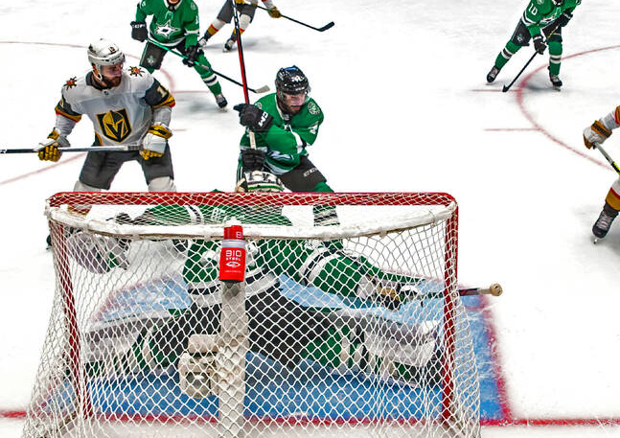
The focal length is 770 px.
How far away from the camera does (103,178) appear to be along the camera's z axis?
4.58m

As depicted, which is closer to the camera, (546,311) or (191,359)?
(191,359)

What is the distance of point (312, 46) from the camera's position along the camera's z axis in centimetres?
1004

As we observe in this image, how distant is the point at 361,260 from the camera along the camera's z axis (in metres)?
3.49

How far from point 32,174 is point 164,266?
2.99 metres

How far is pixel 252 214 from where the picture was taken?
2939mm

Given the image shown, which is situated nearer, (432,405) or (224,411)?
(224,411)

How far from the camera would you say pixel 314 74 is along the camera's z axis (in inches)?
341

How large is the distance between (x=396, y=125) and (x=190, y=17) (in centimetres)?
223

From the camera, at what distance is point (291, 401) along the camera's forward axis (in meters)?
3.12

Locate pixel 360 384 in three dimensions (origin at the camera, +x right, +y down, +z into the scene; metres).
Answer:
(0.20, 0.69, 3.36)

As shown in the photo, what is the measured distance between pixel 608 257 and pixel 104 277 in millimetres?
3101

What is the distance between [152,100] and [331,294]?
67.7 inches

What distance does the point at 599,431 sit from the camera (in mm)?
3346

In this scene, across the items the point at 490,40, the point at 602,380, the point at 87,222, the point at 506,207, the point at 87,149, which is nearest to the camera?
the point at 87,222

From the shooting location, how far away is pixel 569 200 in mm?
5467

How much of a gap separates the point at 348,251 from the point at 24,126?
463cm

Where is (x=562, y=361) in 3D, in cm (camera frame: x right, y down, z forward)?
(114, 64, 377)

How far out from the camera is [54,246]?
2.86 m

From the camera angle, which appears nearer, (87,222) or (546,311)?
(87,222)

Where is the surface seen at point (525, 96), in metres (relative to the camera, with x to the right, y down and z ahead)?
(2.12, -1.23, 7.88)

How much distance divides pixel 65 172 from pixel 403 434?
3.65 m

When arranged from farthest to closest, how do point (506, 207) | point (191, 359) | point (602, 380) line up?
point (506, 207)
point (602, 380)
point (191, 359)
